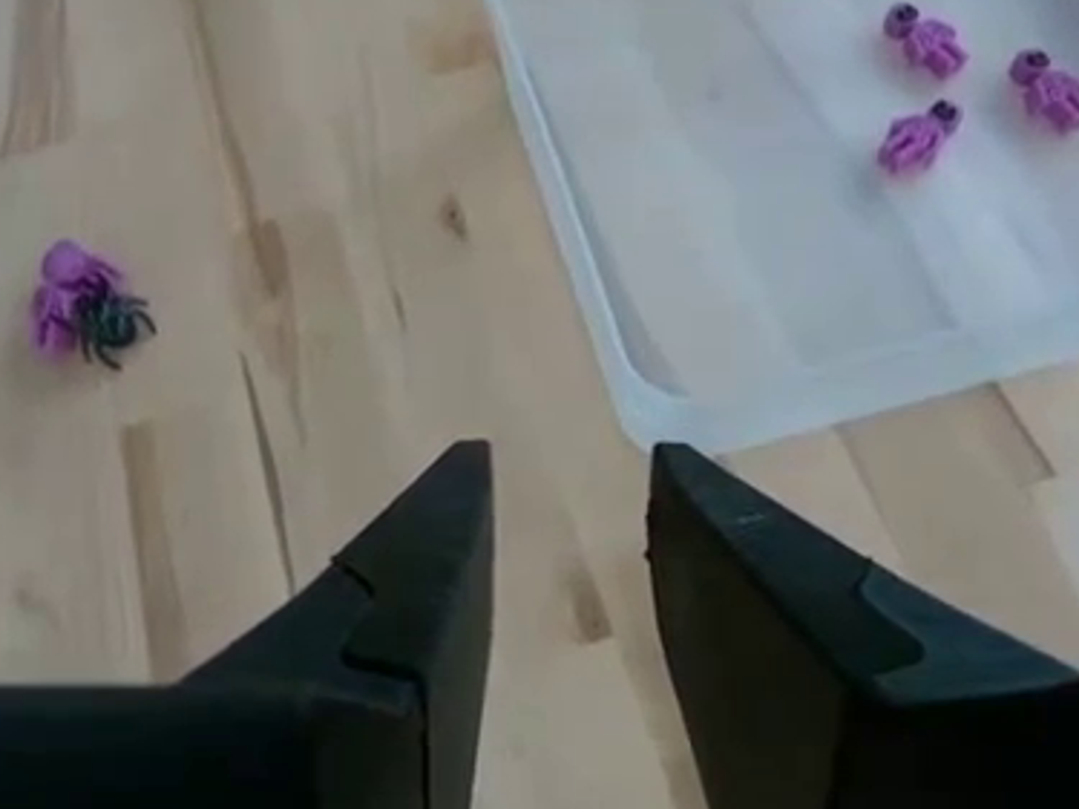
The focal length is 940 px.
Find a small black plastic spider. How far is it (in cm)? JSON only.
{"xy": [113, 315], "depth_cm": 31.4}
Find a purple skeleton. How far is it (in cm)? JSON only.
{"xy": [919, 136], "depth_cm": 33.0}
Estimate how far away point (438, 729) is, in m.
0.062
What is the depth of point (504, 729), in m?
0.258
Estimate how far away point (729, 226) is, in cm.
32.9
